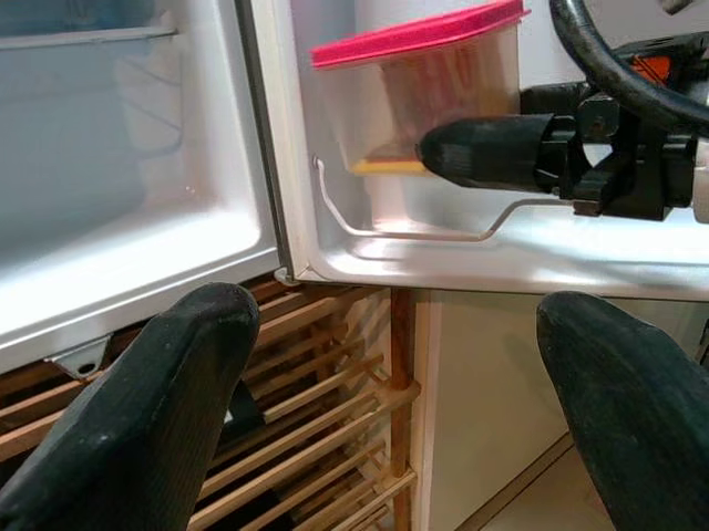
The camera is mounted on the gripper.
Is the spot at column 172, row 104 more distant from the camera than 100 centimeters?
nope
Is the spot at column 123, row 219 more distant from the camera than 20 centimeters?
yep
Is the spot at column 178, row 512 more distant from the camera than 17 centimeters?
nope
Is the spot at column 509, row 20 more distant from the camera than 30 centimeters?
nope
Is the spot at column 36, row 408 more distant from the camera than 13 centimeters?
yep
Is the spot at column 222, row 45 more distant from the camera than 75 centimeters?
nope
